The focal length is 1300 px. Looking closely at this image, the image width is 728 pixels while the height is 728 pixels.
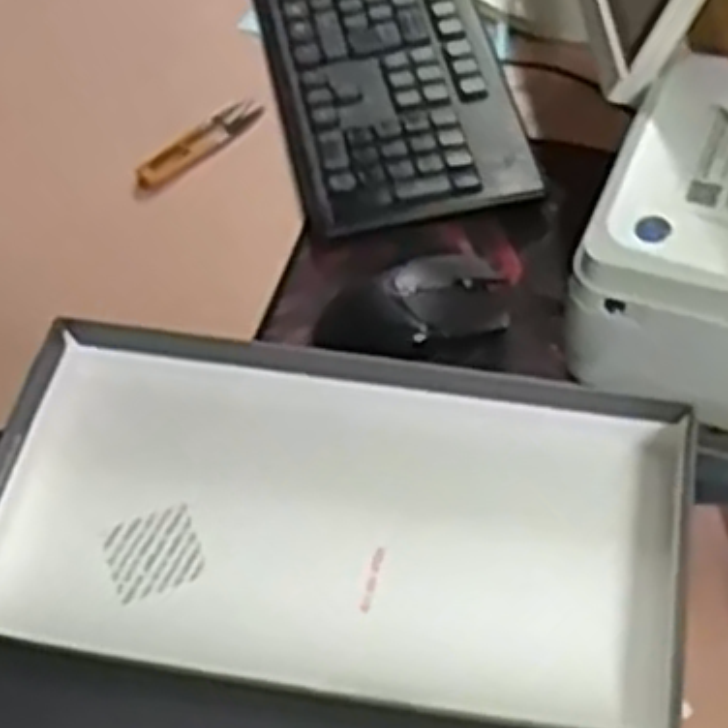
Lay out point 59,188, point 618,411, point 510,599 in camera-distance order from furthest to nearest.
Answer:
1. point 59,188
2. point 618,411
3. point 510,599

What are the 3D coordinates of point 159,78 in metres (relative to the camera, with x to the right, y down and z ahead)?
(-0.139, -0.195, 0.892)

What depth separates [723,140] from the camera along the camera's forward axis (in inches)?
26.41

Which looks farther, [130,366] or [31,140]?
[31,140]

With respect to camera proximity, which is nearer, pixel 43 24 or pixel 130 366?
pixel 130 366

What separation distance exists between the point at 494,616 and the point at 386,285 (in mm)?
254

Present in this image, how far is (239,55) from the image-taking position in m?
0.91

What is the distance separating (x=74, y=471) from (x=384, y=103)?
375 millimetres

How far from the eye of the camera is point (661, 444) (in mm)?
592

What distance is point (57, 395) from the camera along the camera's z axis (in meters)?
0.62

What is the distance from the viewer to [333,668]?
0.56m

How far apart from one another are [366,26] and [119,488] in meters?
0.44

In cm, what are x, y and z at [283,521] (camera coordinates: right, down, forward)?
(-3.6, 7.2, 59.1)

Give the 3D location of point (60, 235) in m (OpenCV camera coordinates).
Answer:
(-0.192, -0.082, 0.832)

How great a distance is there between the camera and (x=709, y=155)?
0.67m

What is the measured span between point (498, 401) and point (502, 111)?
0.30m

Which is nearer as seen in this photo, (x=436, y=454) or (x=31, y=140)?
(x=436, y=454)

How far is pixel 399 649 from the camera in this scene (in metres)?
0.55

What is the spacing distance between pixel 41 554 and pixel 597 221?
1.039 ft

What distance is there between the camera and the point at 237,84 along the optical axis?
898 millimetres

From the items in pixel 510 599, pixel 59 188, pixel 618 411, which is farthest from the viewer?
pixel 59 188

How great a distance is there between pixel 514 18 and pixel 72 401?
48.5cm

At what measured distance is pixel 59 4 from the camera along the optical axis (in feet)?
2.99
